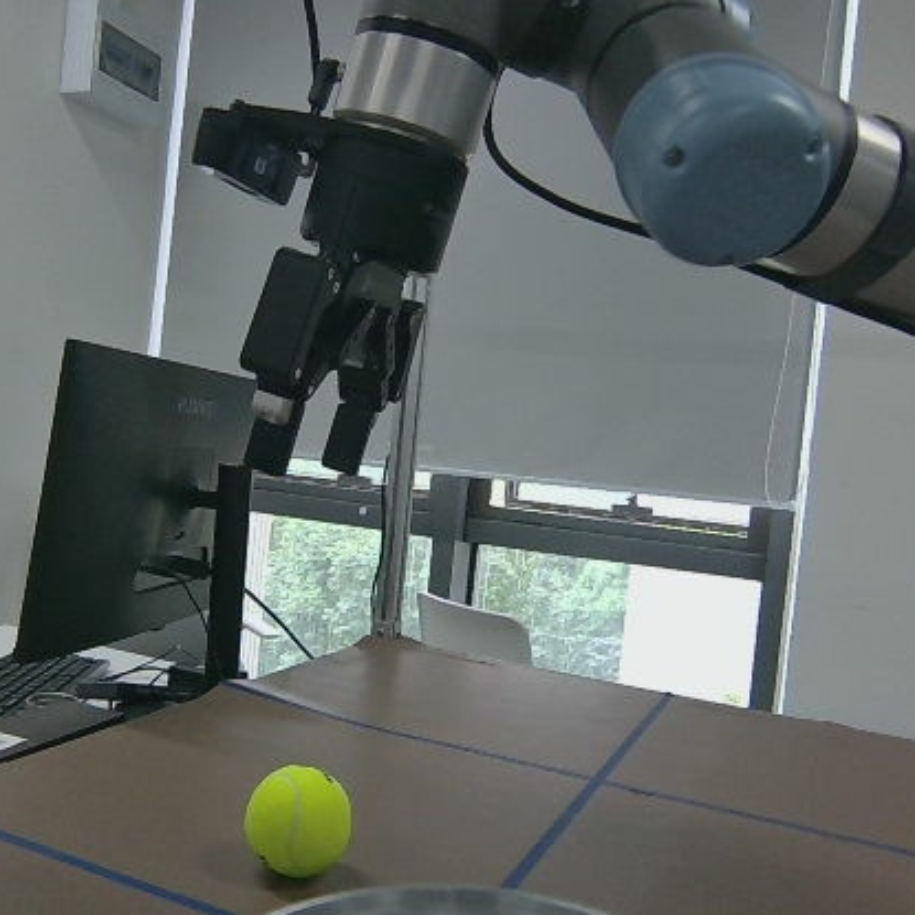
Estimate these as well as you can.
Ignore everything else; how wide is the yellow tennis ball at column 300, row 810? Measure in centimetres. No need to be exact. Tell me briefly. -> The true width of the yellow tennis ball at column 300, row 810 is 7 cm.
